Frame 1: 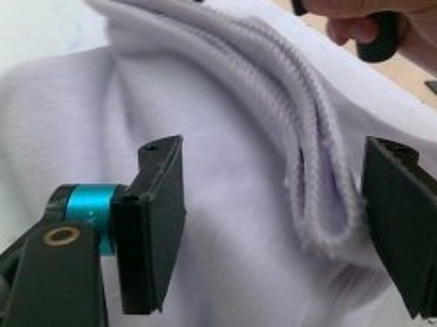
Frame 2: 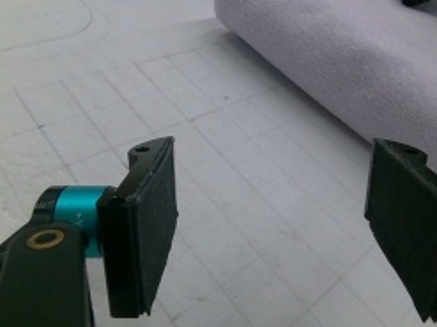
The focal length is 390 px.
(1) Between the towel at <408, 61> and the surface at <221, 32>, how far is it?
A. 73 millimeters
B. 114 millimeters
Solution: B
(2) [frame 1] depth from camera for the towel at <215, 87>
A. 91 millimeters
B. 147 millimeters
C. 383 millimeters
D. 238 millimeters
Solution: B
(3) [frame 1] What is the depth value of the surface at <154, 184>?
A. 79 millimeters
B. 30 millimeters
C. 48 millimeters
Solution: A
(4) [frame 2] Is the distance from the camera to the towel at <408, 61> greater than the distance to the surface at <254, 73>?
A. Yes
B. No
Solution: B
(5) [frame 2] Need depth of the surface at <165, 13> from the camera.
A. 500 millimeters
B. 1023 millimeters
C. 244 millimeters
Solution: C
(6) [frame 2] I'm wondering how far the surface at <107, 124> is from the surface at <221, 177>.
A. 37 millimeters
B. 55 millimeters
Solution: B
